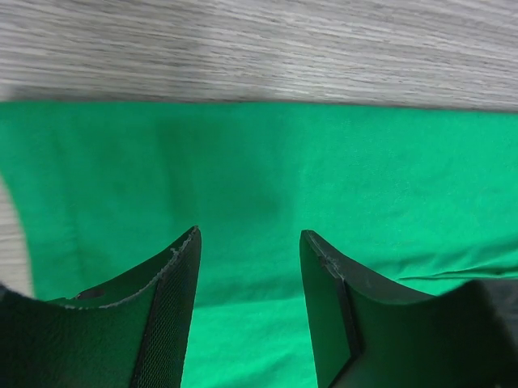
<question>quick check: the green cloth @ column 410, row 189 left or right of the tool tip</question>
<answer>right</answer>
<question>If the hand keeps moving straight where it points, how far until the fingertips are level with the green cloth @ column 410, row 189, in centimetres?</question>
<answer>4.1 centimetres</answer>
